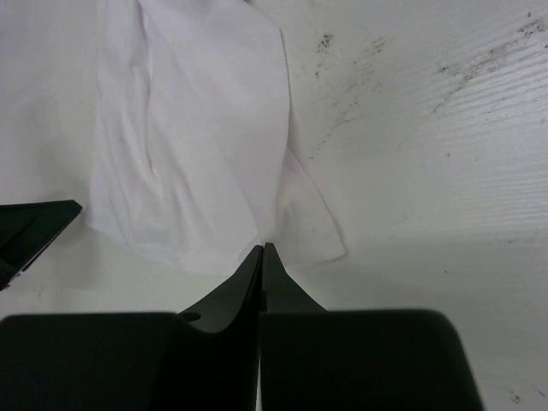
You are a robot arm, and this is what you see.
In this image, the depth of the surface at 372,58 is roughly 18 cm.
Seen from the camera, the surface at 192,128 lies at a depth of 25 cm.
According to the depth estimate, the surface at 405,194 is 18 cm from the camera.
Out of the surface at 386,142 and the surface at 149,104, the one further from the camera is the surface at 149,104.
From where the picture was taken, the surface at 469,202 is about 16 cm away.
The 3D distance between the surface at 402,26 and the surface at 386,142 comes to 6 cm.
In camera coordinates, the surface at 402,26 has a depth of 17 cm.
